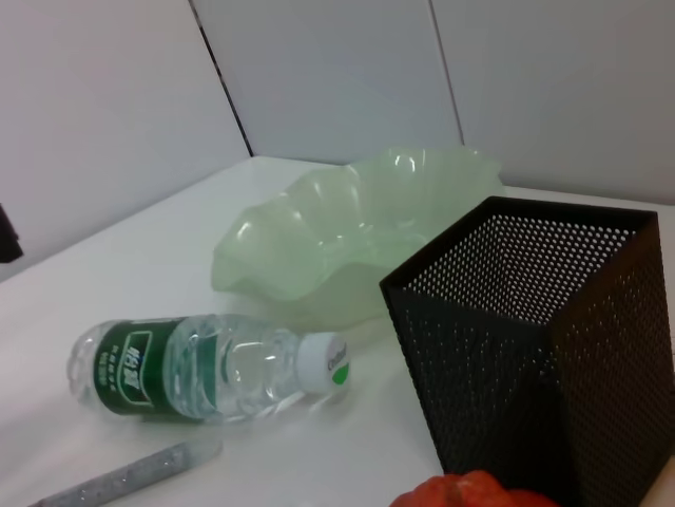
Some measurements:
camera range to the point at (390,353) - 38.5 cm
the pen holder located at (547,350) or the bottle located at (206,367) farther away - The bottle
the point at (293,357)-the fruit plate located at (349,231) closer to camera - The point at (293,357)
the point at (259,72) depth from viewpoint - 76.8 cm
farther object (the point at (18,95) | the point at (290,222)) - The point at (18,95)
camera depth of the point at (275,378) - 34.4 cm
